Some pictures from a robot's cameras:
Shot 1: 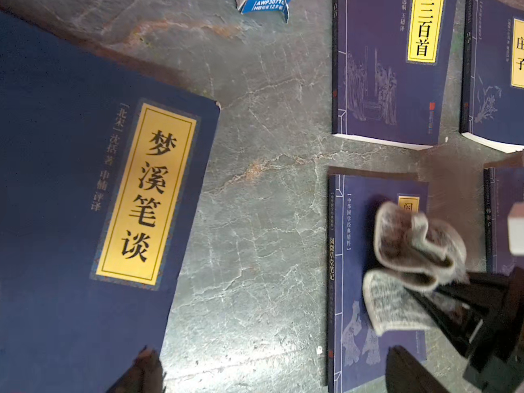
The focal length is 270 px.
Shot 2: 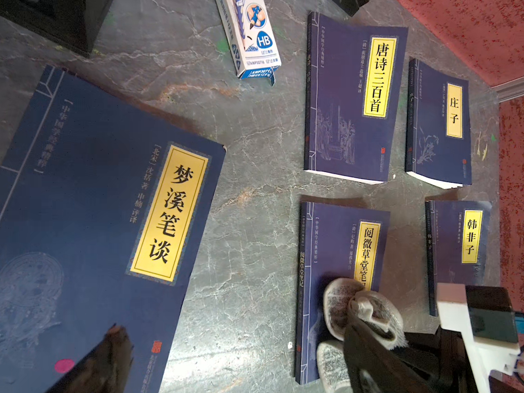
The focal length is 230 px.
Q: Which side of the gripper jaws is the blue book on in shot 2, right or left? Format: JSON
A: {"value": "left"}
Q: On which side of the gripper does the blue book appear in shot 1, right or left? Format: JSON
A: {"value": "right"}
